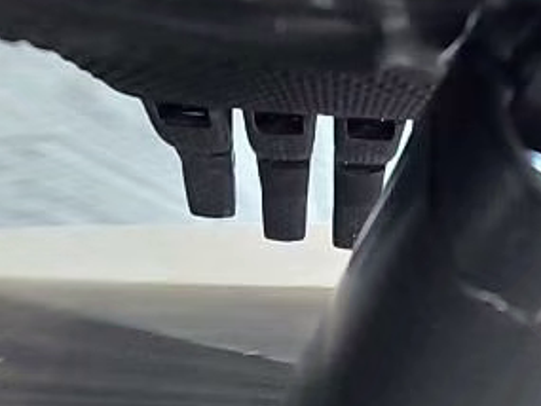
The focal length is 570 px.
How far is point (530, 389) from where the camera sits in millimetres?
52

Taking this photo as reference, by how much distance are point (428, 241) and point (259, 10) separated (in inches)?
1.00

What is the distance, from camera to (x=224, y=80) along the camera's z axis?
6.8 cm

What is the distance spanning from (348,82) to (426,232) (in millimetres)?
19

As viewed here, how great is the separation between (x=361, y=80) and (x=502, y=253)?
0.023 meters

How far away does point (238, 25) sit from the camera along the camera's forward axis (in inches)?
2.08

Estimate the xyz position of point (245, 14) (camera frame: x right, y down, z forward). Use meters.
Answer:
(-0.002, -0.016, 0.051)

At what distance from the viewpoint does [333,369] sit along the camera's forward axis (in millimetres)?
66

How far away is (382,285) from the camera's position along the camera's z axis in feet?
0.196

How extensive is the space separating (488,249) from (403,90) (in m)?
0.020

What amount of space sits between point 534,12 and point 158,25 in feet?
0.106

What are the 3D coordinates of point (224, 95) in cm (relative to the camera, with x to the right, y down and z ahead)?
(-0.5, -1.3, 7.5)

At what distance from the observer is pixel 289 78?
0.209 feet

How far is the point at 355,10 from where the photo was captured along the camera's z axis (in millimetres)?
49

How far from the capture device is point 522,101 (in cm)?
4.8

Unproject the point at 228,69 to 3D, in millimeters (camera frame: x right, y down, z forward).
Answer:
(-4, -14, 64)

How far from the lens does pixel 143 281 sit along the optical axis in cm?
53.4
